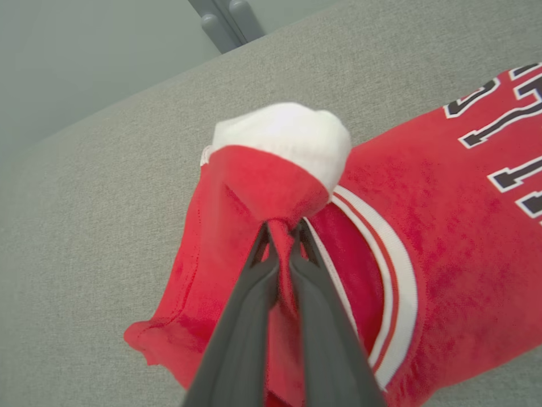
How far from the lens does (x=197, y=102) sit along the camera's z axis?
294 mm

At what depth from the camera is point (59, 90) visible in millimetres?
657

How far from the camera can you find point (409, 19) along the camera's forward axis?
226 mm

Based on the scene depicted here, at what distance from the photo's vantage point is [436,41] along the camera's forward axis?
210 millimetres

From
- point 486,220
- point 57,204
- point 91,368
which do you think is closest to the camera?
point 486,220

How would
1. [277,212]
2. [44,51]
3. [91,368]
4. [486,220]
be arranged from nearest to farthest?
[277,212]
[486,220]
[91,368]
[44,51]

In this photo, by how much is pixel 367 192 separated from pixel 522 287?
3.40 inches

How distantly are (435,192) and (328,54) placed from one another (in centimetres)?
16.1

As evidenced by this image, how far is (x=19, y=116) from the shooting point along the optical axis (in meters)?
0.726

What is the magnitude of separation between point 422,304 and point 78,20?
68.6cm

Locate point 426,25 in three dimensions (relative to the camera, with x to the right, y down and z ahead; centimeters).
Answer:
(12.6, -14.3, 21.8)

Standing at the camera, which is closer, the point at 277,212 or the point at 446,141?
the point at 277,212

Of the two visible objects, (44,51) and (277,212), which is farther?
(44,51)

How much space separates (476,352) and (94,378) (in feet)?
0.986

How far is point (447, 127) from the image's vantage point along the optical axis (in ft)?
0.541

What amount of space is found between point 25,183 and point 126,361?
32.1 cm

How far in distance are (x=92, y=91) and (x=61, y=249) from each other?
0.519 meters

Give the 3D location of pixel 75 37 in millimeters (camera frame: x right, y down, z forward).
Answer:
(-381, -324, 533)

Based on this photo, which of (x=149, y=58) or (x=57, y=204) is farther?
(x=149, y=58)

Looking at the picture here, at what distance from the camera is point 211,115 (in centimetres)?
27.7

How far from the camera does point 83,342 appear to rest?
0.870 ft

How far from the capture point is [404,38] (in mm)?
221

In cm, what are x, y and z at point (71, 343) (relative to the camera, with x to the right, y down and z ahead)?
(-19.7, 13.8, 27.2)
